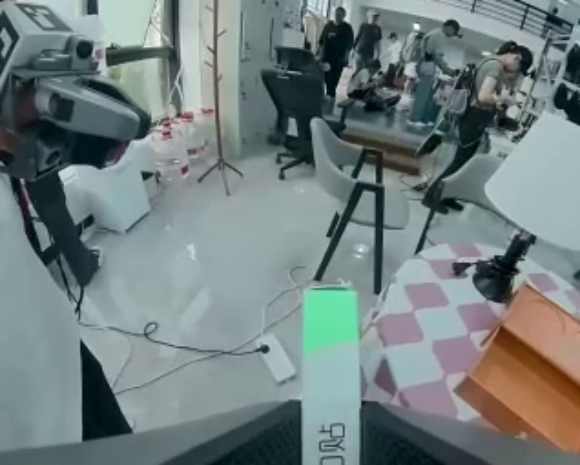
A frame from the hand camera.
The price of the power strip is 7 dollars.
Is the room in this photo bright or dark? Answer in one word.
Bright

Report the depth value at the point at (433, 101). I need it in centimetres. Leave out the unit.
357.7

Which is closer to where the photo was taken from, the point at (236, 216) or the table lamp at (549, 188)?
table lamp at (549, 188)

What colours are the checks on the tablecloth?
Pink and white

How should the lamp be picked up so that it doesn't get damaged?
Grip it by its dark base or stem rather than the shade, and keep it upright.

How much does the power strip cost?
The power strip costs 7 dollars.

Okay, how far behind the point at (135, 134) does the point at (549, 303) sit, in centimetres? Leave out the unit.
14.6

